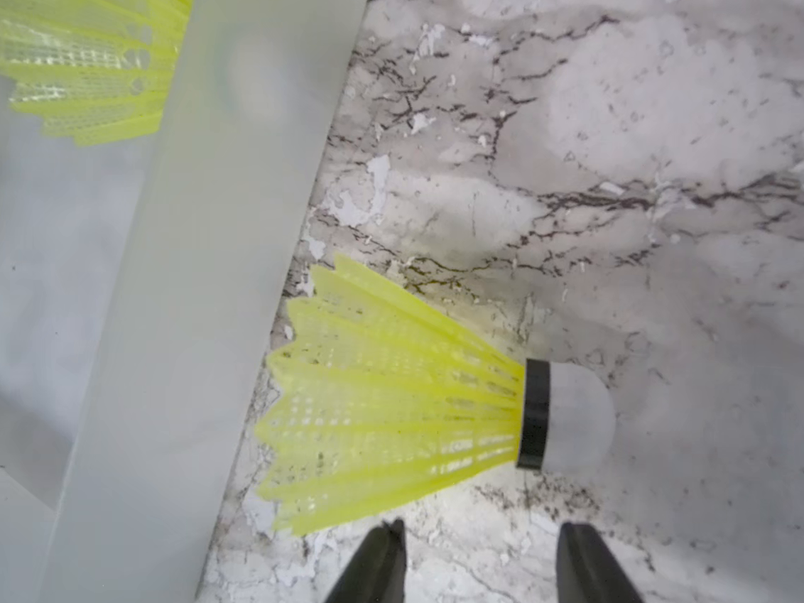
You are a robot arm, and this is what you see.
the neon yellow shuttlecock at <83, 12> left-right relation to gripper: left
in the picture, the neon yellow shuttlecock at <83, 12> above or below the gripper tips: above
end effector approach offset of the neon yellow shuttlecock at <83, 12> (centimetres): 8.7
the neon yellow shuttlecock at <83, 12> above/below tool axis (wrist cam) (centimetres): up: 9.2
